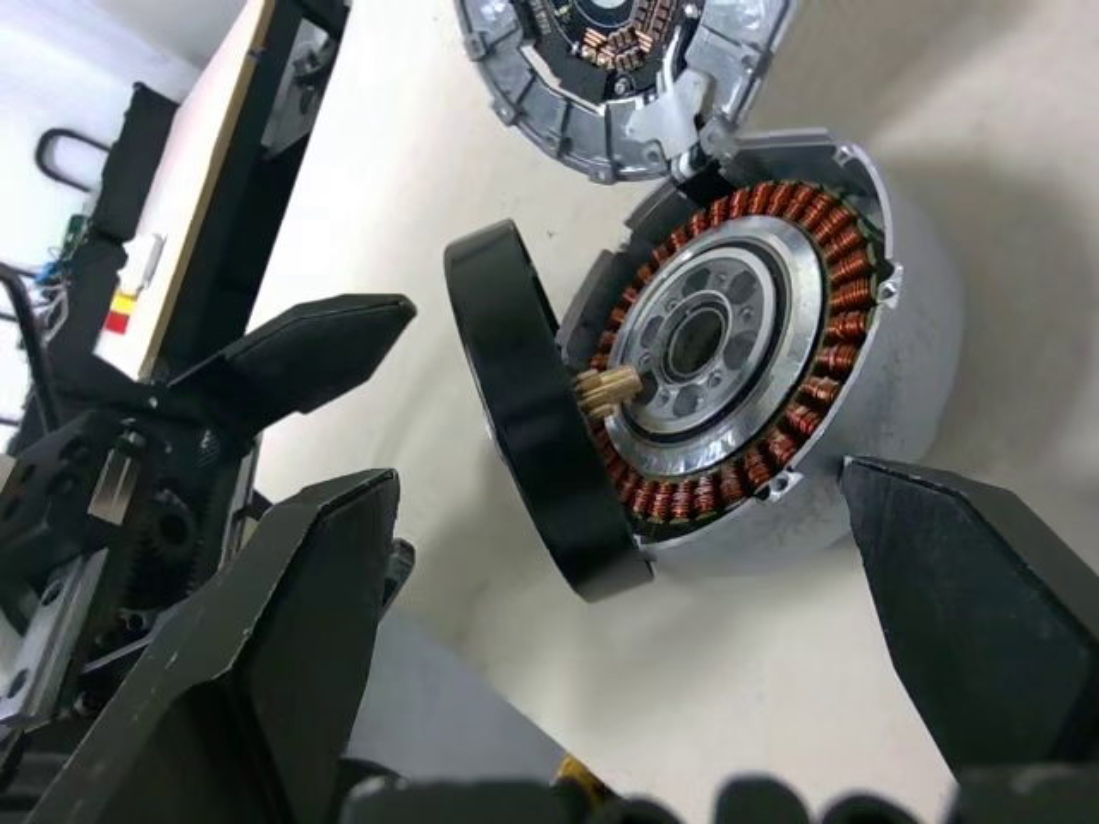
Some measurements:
- the lid at x=505, y=318 z-depth (cm): 11.9
- est. length of the lid at x=505, y=318 (cm): 7.7
- required jaw opening for the lid at x=505, y=318 (cm): 1.7
